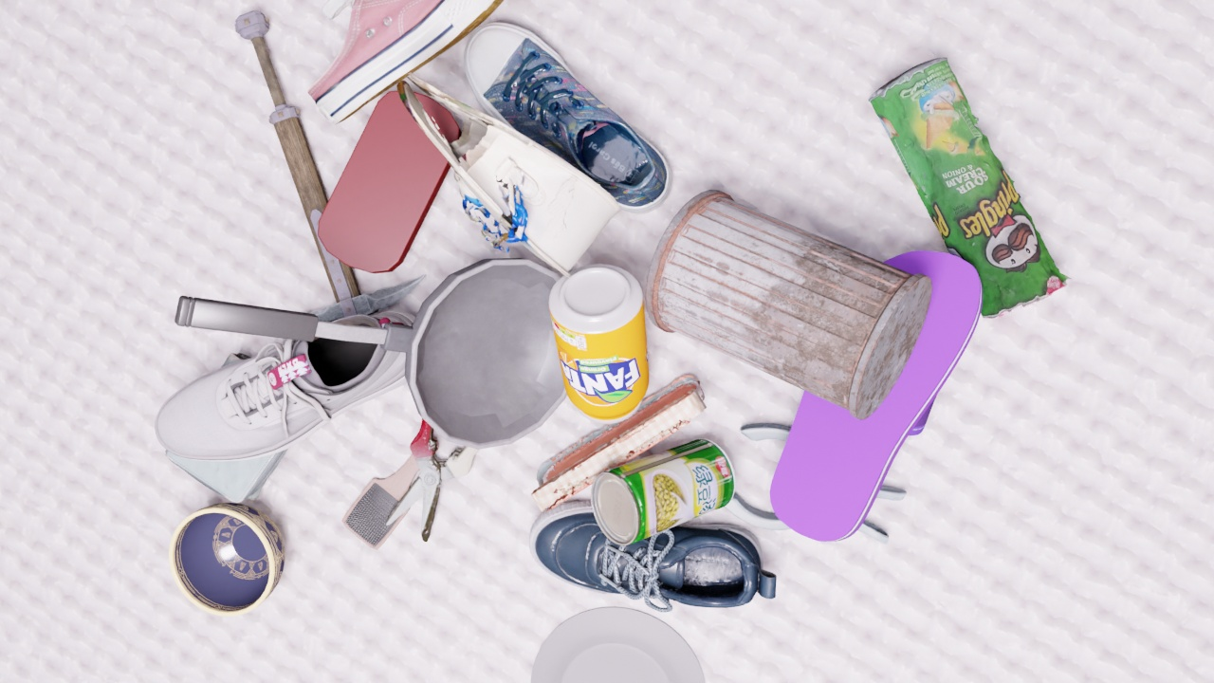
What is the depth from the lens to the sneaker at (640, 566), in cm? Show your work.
Edge pixels: (531, 538), (777, 585)
True span across the view ≈ 23.4 cm
Span in pixels = √((777 - 531)² + (585 - 538)²) = 250 px
Focal length ≈ 870 px
Distance from the camera = focal length × true span / span in pixels = 870 × 23.4 / 250 = 81.4 cm
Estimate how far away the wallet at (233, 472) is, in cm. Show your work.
Edge pixels: (248, 355), (177, 466)
True span across the view ≈ 13.3 cm
Span in pixels = √((248 - 177)² + (466 - 355)²) = 132 px
Distance from the camera = focal length × true span / span in pixels = 870 × 13.3 / 132 = 87.7 cm
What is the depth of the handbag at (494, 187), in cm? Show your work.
Edge pixels: (397, 91), (603, 228)
True span across the view ≈ 20.6 cm
Span in pixels = √((603 - 397)² + (228 - 91)²) = 247 px
Distance from the camera = focal length × true span / span in pixels = 870 × 20.6 / 247 = 72.6 cm
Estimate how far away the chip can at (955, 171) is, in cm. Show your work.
Edge pixels: (904, 71), (1029, 301)
True span across the view ≈ 22.5 cm
Span in pixels = √((1029 - 904)² + (301 - 71)²) = 262 px
Distance from the camera = focal length × true span / span in pixels = 870 × 22.5 / 262 = 74.7 cm
